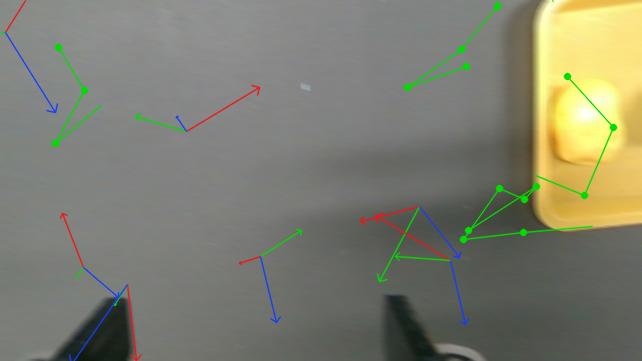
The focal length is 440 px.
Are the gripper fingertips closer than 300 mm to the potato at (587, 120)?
No.
